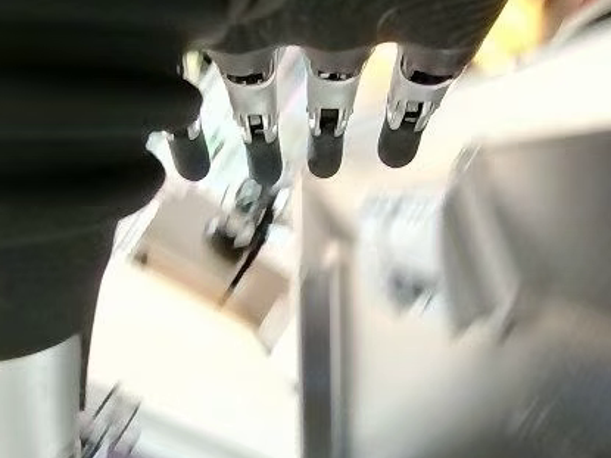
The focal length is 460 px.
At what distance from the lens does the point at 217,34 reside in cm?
7.1

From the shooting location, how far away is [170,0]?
59 millimetres

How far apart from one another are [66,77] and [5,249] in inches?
0.93

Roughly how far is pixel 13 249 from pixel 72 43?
0.03 metres

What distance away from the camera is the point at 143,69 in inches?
2.55

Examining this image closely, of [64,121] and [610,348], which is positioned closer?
[64,121]

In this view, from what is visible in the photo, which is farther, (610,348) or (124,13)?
(610,348)

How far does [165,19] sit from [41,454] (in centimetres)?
7.9

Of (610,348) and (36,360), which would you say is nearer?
(36,360)

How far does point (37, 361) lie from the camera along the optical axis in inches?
2.78

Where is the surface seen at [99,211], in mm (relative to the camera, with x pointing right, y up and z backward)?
(-29, 3, -65)

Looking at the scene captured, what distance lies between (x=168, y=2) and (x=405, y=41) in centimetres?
5.2

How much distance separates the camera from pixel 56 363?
0.07 m

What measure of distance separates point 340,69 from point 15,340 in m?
0.09

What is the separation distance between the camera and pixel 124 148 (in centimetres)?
6.8

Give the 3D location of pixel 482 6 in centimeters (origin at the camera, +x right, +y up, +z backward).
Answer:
(2.9, 3.7, -8.9)

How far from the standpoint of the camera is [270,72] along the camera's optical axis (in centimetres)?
14.1

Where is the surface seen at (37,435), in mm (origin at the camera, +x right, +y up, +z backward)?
(-50, -38, -78)

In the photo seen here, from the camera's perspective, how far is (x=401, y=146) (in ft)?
0.54

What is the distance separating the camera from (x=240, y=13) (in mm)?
74
